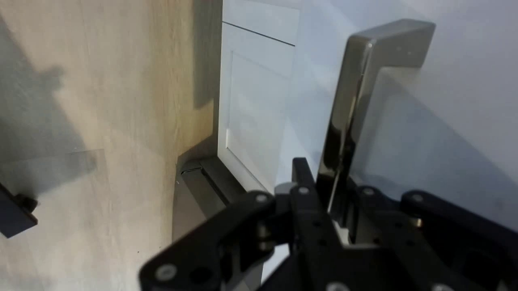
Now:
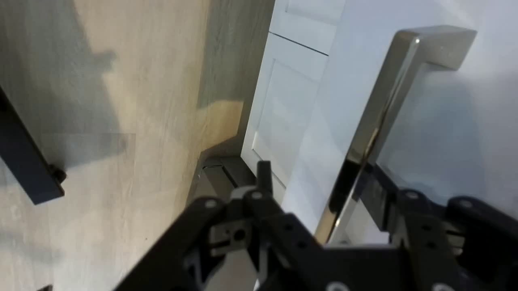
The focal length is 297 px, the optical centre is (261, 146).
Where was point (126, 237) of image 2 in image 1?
[116, 253]
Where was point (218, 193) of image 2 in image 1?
[196, 198]
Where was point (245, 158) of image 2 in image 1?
[222, 158]
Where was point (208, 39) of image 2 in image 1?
[161, 38]
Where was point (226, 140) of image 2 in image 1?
[202, 140]
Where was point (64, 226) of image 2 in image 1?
[47, 252]
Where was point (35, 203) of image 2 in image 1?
[7, 236]
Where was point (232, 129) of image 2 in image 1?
[206, 129]
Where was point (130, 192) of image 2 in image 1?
[111, 209]
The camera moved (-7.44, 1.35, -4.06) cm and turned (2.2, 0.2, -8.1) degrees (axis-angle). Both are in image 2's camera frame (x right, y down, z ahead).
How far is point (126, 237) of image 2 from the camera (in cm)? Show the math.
In image 1: (116, 253)
Lens distortion: small
Corrected for the turn = (116, 253) rotated by (-2.2, -0.2, 8.1) degrees = (98, 244)
Parallax in x = 98 - 126 = -28 px
Pixels from centre = 98 - 261 = -163 px
Depth = (focal length * move right - pixels from centre * move ahead) / parallax = (297 * (-7.44) - (-163) * (-4.06)) / (-28) = (-2209.68 - 661.78) / (-28) = -2871.46 / (-28) = 102.6 cm
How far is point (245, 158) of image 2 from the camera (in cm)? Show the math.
In image 1: (222, 158)
Lens distortion: small
Corrected for the turn = (222, 158) rotated by (-2.2, -0.2, 8.1) degrees = (219, 164)
Parallax in x = 219 - 245 = -26 px
Pixels from centre = 219 - 261 = -42 px
Depth = (focal length * move right - pixels from centre * move ahead) / parallax = (297 * (-7.44) - (-42) * (-4.06)) / (-26) = (-2209.68 - 170.52) / (-26) = -2380.2 / (-26) = 91.5 cm
